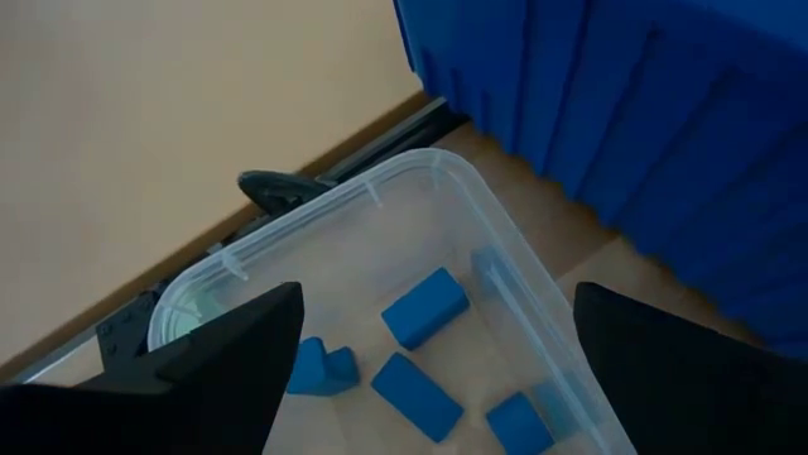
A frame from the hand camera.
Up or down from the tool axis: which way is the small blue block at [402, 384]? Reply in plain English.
Go down.

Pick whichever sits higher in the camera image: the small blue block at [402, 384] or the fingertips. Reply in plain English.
In the camera image, the fingertips appear higher than the small blue block at [402, 384].

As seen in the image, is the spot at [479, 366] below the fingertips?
Yes.

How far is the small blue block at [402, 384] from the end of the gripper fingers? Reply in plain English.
Close to 213 mm.

